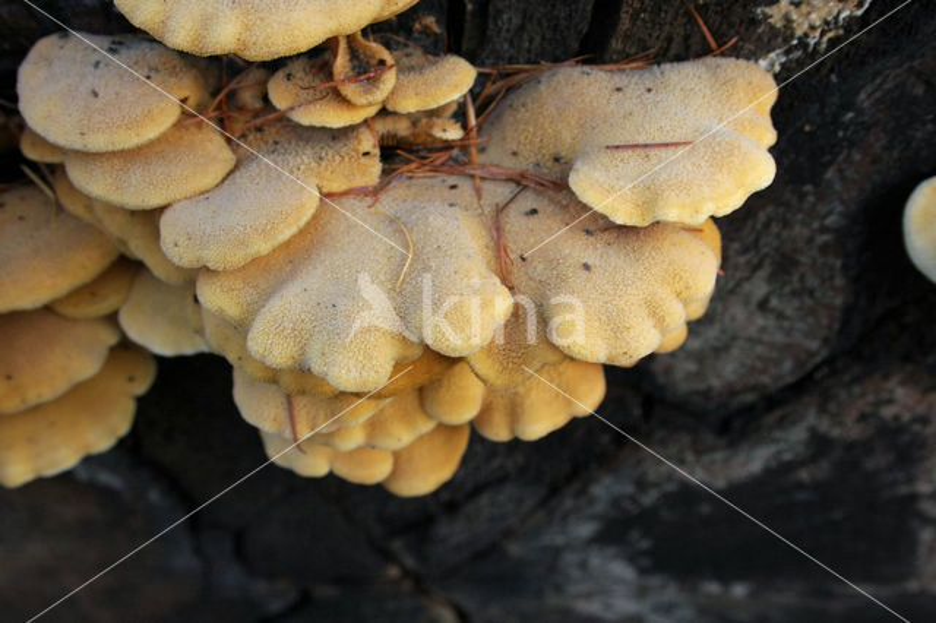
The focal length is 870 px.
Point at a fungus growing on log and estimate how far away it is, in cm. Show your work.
Pixel: (641, 144)
Opposite edges: (483, 132), (775, 138)
Apparent span = √((775 - 483)² + (138 - 132)²) = 292 px
Real span ≈ 7.2 cm
Distance from the camera = focal length · real span / apparent span = 870 · 7.2 / 292 = 21.5 cm
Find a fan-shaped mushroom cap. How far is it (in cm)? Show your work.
Pixel: (361, 291)
Opposite edges: (206, 306), (490, 262)
Apparent span = √((490 - 206)² + (306 - 262)²) = 287 px
Real span ≈ 6.7 cm
Distance from the camera = focal length · real span / apparent span = 870 · 6.7 / 287 = 20.3 cm
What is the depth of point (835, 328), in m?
0.28
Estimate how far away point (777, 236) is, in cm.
26.4
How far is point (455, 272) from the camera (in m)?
0.20
